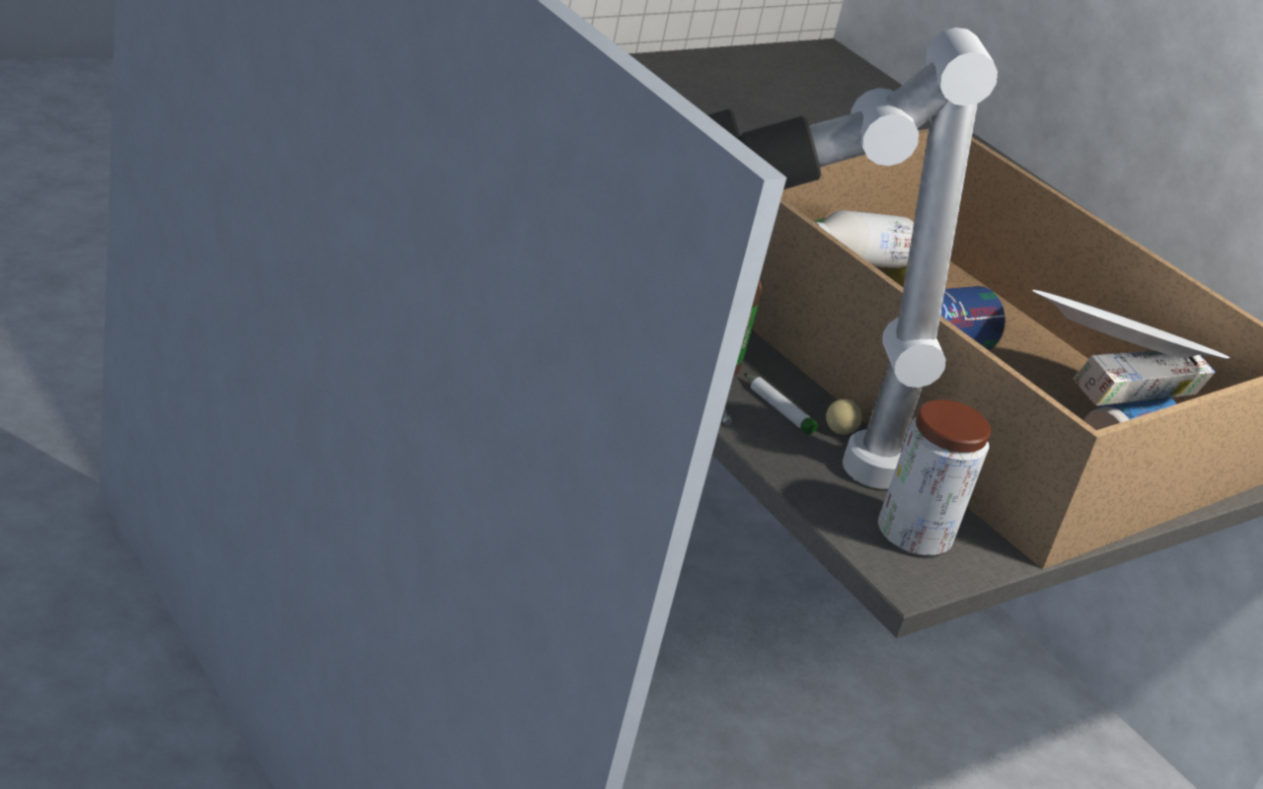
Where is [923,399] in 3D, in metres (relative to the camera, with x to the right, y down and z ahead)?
(0.318, 0.006, 1.903)

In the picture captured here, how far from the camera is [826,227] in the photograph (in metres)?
2.059

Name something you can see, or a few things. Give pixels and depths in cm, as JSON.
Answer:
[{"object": "bottle", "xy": [872, 236], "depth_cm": 208.5}, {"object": "ball", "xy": [844, 416], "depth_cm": 192.8}]

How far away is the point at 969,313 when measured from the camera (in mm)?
1994

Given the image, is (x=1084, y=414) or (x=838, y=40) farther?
(x=838, y=40)

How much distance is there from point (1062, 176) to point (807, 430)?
906mm

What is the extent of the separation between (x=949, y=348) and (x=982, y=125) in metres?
0.984

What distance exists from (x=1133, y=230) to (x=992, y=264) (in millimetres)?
348

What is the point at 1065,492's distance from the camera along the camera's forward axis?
5.804 feet

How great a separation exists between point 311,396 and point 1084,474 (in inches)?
33.10

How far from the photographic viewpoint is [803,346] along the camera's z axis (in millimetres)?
2042

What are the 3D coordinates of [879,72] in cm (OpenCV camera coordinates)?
(41.2, -53.5, 289.9)

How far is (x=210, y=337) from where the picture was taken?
2.179 metres

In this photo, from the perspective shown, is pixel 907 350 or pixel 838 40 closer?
pixel 907 350

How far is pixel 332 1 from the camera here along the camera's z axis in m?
1.740

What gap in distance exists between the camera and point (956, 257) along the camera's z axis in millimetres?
2350

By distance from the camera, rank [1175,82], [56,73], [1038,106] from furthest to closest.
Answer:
[56,73] > [1038,106] > [1175,82]

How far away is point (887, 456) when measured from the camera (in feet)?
6.128
